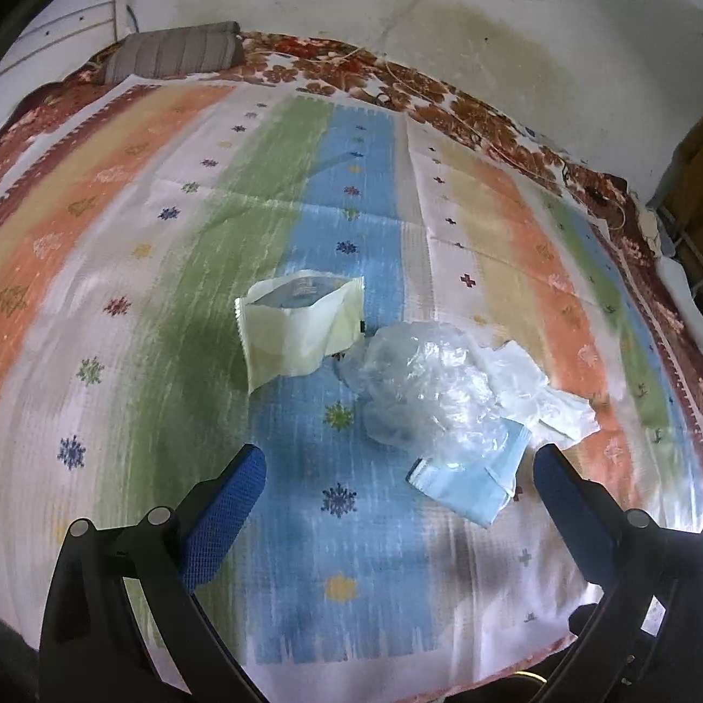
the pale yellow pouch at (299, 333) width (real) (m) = 0.06
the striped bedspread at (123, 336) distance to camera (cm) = 18
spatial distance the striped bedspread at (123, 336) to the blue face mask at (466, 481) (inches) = 11
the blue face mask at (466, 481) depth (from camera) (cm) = 22
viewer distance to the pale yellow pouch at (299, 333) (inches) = 8
